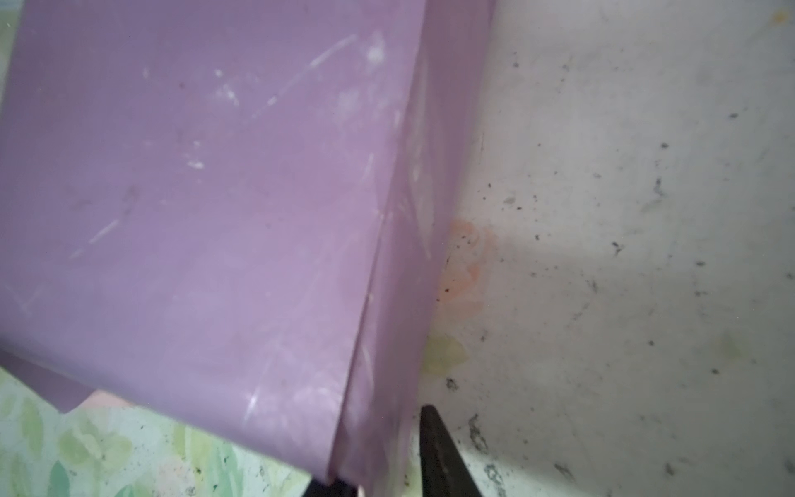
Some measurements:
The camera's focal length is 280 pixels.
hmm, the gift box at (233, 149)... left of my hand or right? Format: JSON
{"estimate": "left"}
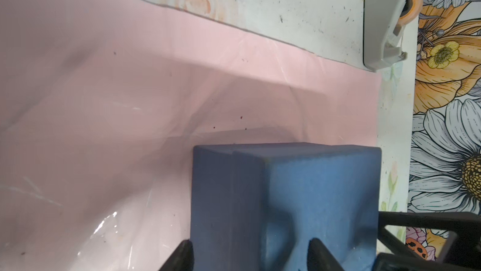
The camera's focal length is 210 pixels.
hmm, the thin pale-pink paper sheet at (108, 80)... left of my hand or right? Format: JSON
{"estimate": "left"}
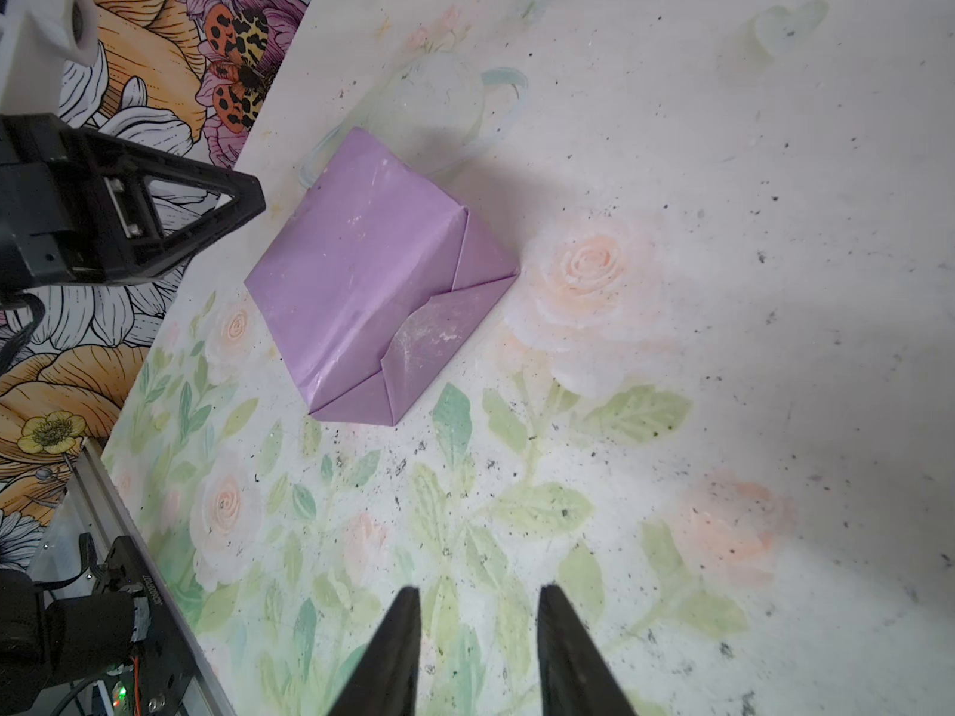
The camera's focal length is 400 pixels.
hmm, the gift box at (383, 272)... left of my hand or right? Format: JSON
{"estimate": "left"}
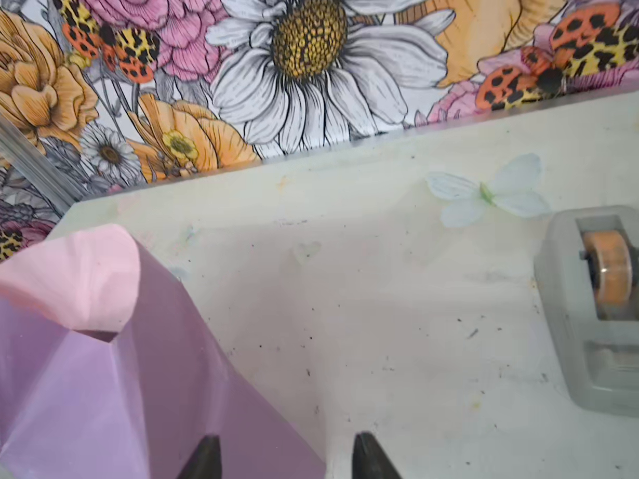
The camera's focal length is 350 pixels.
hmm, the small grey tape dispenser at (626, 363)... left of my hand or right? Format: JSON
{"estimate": "right"}
